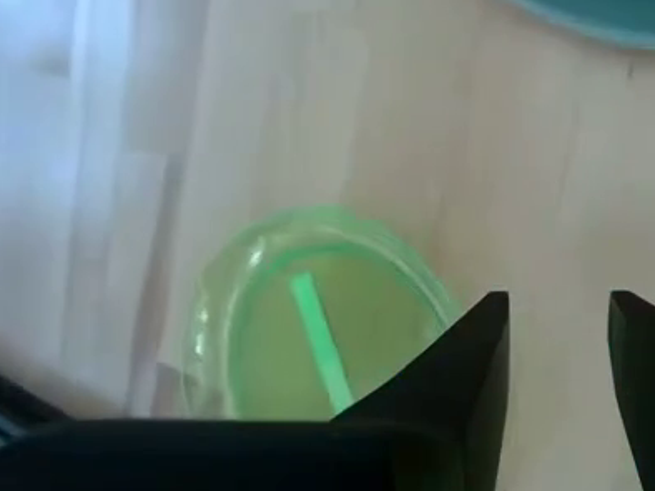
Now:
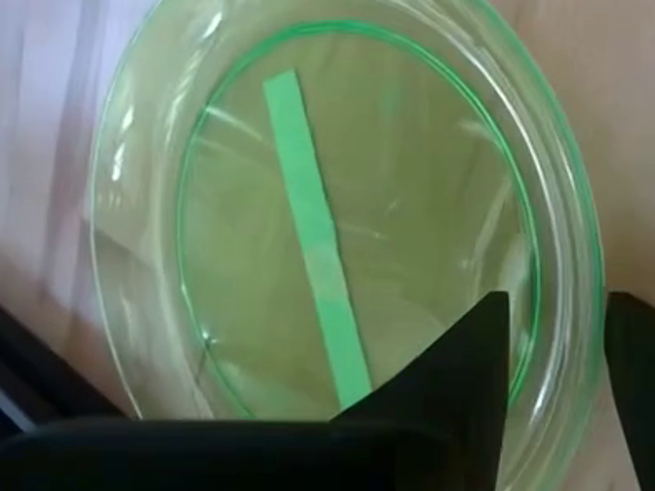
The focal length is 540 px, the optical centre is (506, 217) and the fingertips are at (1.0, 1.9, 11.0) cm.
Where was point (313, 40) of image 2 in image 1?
[319, 256]
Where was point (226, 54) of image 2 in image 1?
[266, 268]
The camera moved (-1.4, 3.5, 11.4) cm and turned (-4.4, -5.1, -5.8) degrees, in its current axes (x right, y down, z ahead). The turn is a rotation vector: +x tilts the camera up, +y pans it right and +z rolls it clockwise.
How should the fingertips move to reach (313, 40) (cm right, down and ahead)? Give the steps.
Same point in image 1: (319, 256)
Lens distortion: small
Corrected for the turn = (319, 256) rotated by (4.4, 5.1, 5.8) degrees = (371, 198)
Parallax in y = 198 - 40 = 158 px
Pixels from centre = 198 - 217 = -19 px
Depth = (focal length * move down - pixels from centre * move ahead) / parallax = (540 * 3.5 - (-19) * 11.4) / 158 = (1890 - (-216.6)) / 158 = 2106.6 / 158 = 13.3 cm
Right of the camera = (x - centre x) * depth / focal length = (313 - 506) * 13.3 / 540 = -4.8 cm
Down from the camera = (y - centre y) * depth / focal length = (40 - 217) * 13.3 / 540 = -4.4 cm
Offset = (right, down, depth) - fingertips = (-4.8, -4.4, 13.3) - (1.0, 1.9, 11.0) = (-5.8, -6.3, 2.3) cm
Between the fingers? no
